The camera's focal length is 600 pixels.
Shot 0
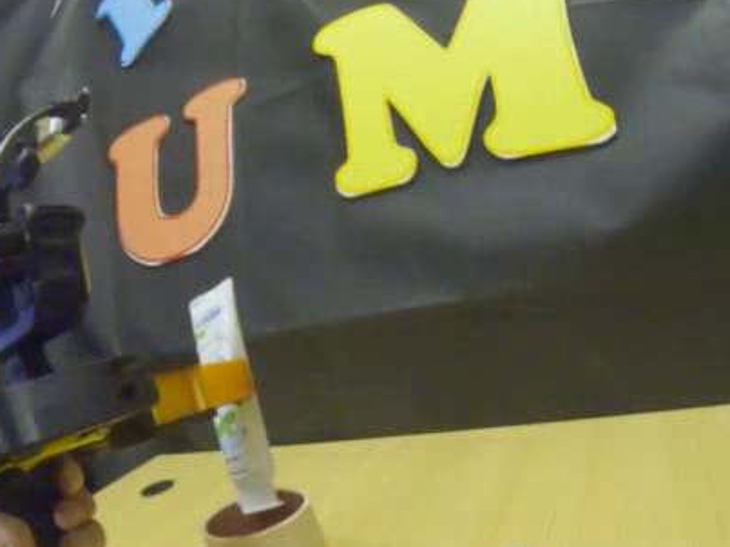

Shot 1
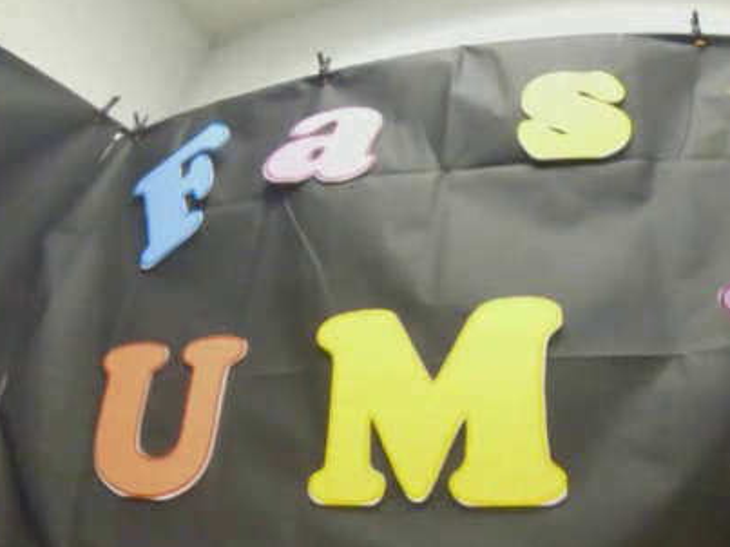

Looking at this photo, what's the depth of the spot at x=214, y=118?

approx. 1468 millimetres

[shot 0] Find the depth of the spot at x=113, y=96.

approx. 1092 millimetres

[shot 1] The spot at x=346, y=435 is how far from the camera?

approx. 788 millimetres

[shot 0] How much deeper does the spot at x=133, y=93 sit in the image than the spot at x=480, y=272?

approx. 391 millimetres

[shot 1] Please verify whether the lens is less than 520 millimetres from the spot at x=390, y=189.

no

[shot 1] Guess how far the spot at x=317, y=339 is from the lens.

approx. 911 millimetres

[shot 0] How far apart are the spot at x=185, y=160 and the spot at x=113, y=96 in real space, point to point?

approx. 355 millimetres

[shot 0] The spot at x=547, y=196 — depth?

approx. 624 millimetres

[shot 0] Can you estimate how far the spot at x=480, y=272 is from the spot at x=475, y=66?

approx. 300 millimetres

